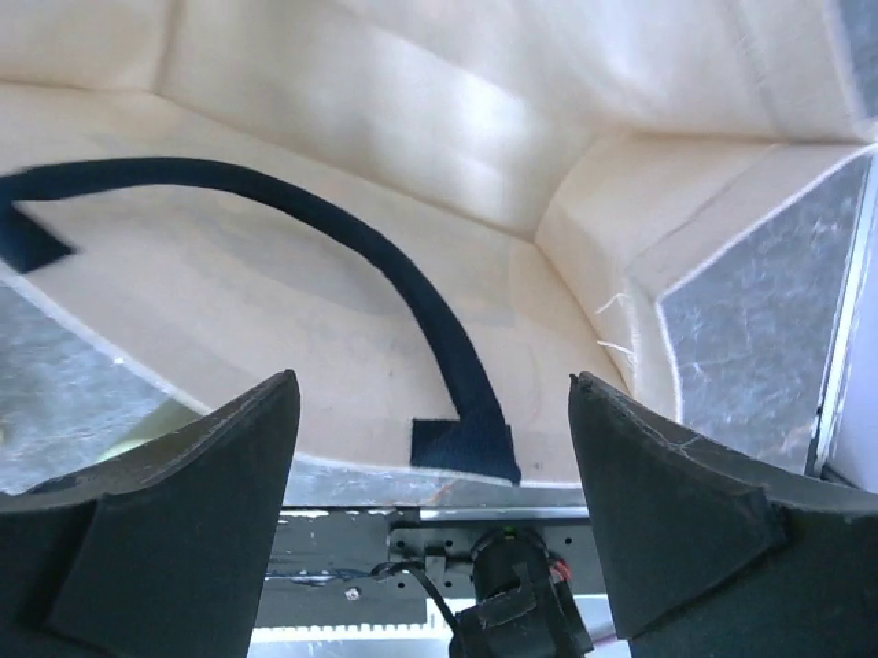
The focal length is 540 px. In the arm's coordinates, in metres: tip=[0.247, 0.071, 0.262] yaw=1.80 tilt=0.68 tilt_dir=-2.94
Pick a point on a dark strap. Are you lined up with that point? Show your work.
Dark strap: pixel (473, 444)
Going straight down, the gripper lands at: (426, 283)
Error right in the image ≈ 0.016 m
Error up in the image ≈ -0.032 m
Image right, in the arm's axes = (cos(yaw), sin(yaw)) = (cos(1.80), sin(1.80)) = (-0.227, 0.974)
Image up, in the arm's axes = (-sin(yaw), cos(yaw)) = (-0.974, -0.227)
Move = error right * image right + error up * image up = 0.016 * (-0.227, 0.974) + (-0.032) * (-0.974, -0.227) = (0.028, 0.023) m
Target = tip + move = (0.247, 0.071) + (0.028, 0.023) = (0.275, 0.094) m
Length of the move = sqrt(0.028^2 + 0.023^2) = 0.036 m
Lined up (within 0.02 m)? 0.036 >= 0.02, so no
